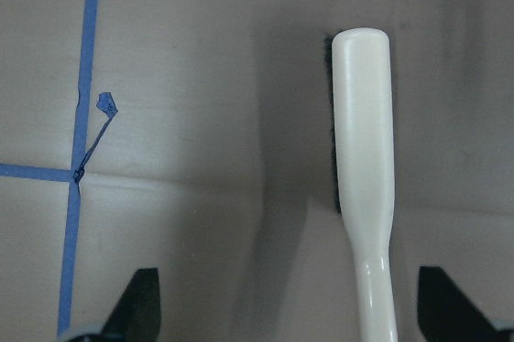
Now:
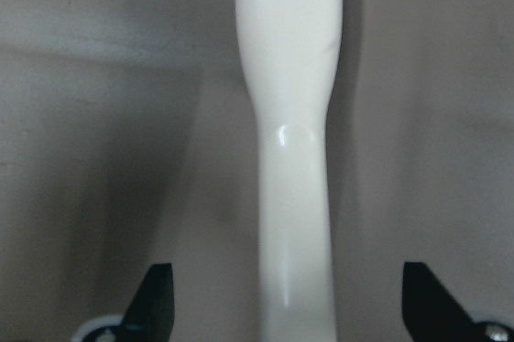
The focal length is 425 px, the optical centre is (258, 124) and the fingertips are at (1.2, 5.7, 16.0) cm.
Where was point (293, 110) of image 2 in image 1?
[372, 249]
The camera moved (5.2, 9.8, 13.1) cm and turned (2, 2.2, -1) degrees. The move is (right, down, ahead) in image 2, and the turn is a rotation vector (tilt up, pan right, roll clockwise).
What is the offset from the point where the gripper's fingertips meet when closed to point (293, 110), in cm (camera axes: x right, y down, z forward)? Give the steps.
Match in image 1: (372, 249)
Lens distortion: small
Without the rotation = (372, 249) rotated by (-2, -2.2, 1) degrees = (354, 266)
Shift in y = 266 − 110 = 156 px
Pixels from centre = 266 − 124 = 142 px
Depth = (focal length × move down − pixels from centre × move ahead) / shift = (425 × 9.8 − 142 × 13.1) / 156 = (4165 − 1860.2) / 156 = 2304.8 / 156 = 14.8 cm
Right of the camera = (x − centre x) × depth / focal length = (293 − 258) × 14.8 / 425 = 1.2 cm
Down from the camera = (y − centre y) × depth / focal length = (110 − 124) × 14.8 / 425 = -0.5 cm
From the fingertips = (right, down, depth) − fingertips = (1.2, -0.5, 14.8) − (1.2, 5.7, 16.0) = (0.0, -6.2, -1.2) cm
Between the fingers? no
